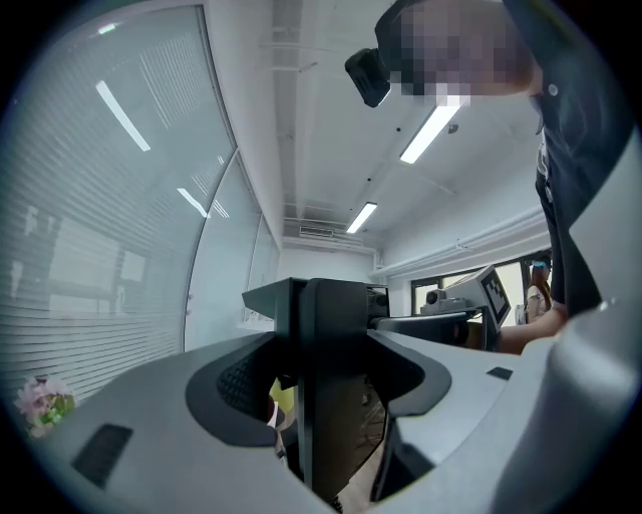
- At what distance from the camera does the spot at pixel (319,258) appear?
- I'd estimate 170.5 in.
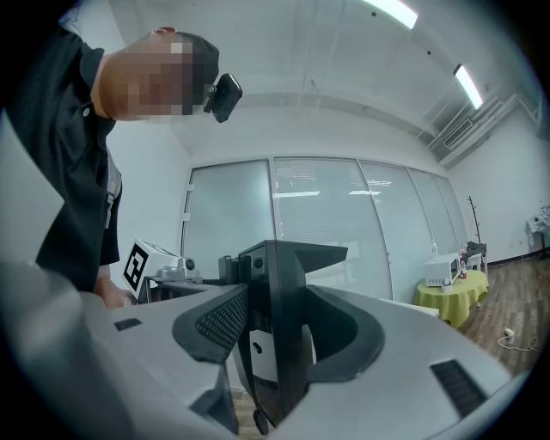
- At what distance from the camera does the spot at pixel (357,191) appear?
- I'd estimate 51.3 in.
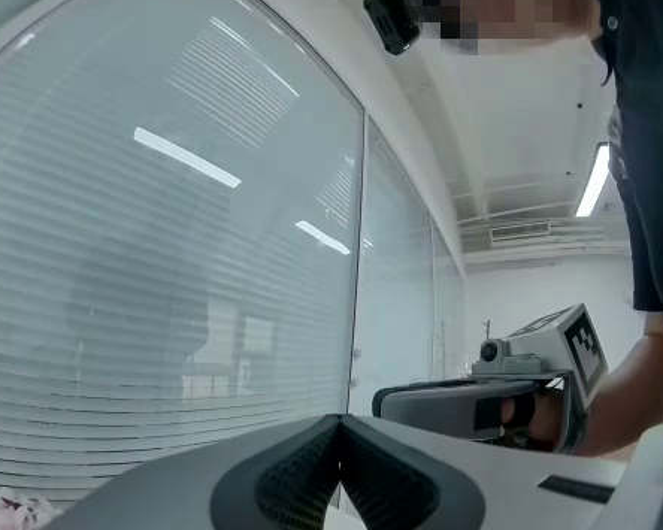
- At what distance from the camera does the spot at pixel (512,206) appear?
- I'd estimate 110.4 in.
